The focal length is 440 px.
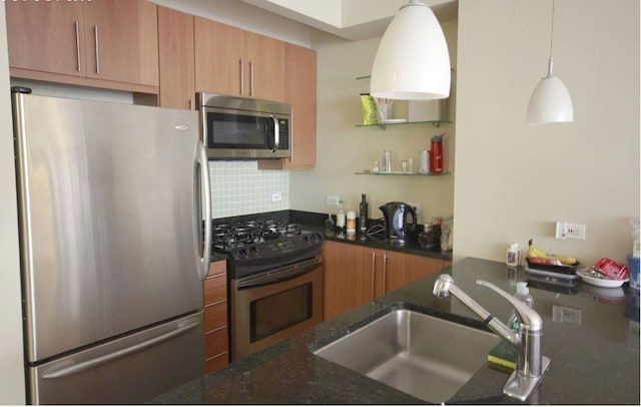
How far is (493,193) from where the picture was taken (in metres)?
2.46

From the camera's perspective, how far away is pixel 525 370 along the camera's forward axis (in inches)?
45.4

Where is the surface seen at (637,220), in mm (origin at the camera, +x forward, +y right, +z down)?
(2021, 1457, 76)

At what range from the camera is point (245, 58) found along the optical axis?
298 centimetres

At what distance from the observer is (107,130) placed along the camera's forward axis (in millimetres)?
1872

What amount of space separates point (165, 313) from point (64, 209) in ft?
2.29

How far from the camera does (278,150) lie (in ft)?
10.5

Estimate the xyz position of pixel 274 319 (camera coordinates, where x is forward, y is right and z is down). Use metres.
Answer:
(2.87, -0.30, 0.76)

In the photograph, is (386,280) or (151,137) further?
(386,280)

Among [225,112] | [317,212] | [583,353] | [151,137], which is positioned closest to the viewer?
[583,353]

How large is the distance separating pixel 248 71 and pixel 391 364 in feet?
7.09

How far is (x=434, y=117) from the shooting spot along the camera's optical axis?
2.89 meters

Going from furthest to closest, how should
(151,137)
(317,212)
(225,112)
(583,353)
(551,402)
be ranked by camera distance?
1. (317,212)
2. (225,112)
3. (151,137)
4. (583,353)
5. (551,402)

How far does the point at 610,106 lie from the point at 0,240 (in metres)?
2.66

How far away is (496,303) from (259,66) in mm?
2202

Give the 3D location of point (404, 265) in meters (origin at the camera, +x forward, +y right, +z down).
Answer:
(2.75, 0.52, 0.39)

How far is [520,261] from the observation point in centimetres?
239

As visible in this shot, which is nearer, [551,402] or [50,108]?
[551,402]

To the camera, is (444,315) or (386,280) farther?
(386,280)

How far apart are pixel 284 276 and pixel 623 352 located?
6.32 feet

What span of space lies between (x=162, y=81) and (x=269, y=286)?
1.37 m

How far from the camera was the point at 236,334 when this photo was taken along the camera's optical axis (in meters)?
2.65

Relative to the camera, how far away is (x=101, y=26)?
87.4 inches
